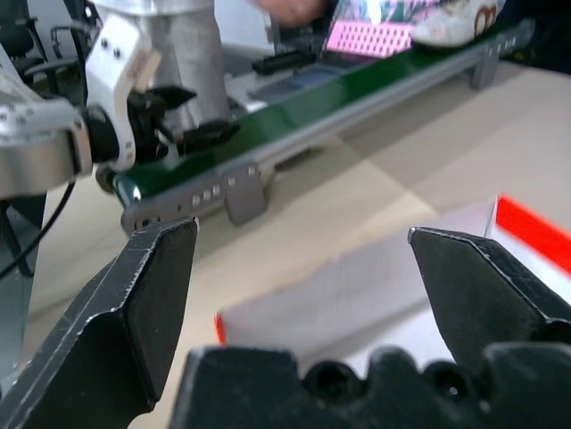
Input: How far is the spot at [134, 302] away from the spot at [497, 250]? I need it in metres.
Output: Around 0.074 m, point to point.
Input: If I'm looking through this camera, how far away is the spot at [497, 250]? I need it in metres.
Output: 0.076 m, roughly.
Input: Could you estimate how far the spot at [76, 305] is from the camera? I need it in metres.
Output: Roughly 0.061 m from the viewpoint.
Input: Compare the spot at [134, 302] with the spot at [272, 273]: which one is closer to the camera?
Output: Should be the spot at [134, 302].
